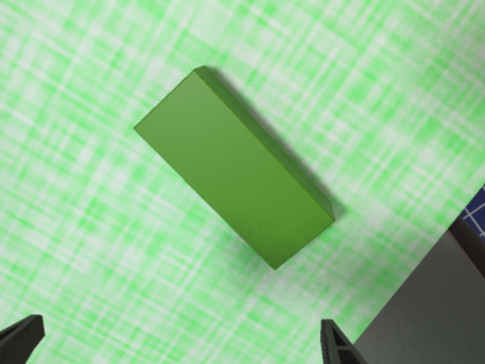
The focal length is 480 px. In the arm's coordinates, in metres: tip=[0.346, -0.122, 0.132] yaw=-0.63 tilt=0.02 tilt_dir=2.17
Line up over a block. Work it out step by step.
Block: pixel (236, 167)
Spot straight below the gripper: (230, 198)
Gap right in the picture ≈ 0.003 m
Gap up in the picture ≈ 0.016 m
Picture right, in the arm's axes = (cos(yaw), sin(yaw)) = (cos(-0.63), sin(-0.63)) = (0.808, -0.589)
Picture up, in the arm's axes = (-sin(yaw), cos(yaw)) = (0.589, 0.808)
Move = gap right × picture right + gap up × picture up = 0.003 × (0.808, -0.589) + 0.016 × (0.589, 0.808) = (0.012, 0.011) m
New position = tip + move = (0.346, -0.122) + (0.012, 0.011) = (0.358, -0.111) m
Distance to move = √(0.012² + 0.011²) = 0.016 m
Lined up already (within 0.02 m)? 0.016 < 0.02, so yes
